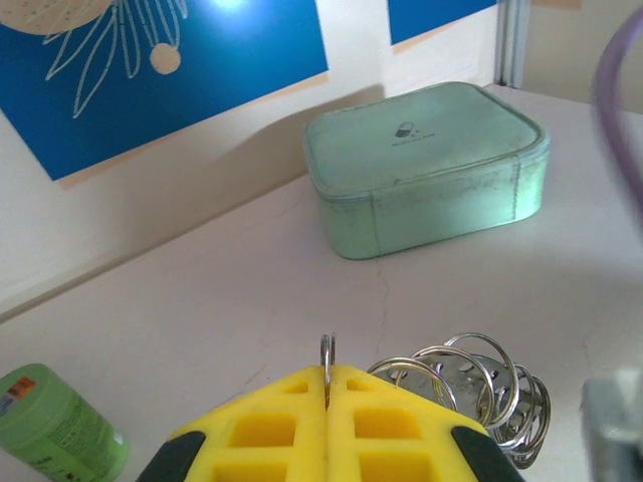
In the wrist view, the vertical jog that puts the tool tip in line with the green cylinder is 15.5 cm down.
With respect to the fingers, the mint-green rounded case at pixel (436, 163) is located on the right.
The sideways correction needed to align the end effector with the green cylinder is 18.2 cm left.
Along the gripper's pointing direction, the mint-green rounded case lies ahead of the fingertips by 33.8 cm.
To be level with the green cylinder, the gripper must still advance 10.9 cm.
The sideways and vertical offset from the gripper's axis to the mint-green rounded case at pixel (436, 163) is 11.5 cm right and 3.4 cm down.
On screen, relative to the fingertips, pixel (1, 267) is higher.
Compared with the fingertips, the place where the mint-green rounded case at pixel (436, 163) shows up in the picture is higher.
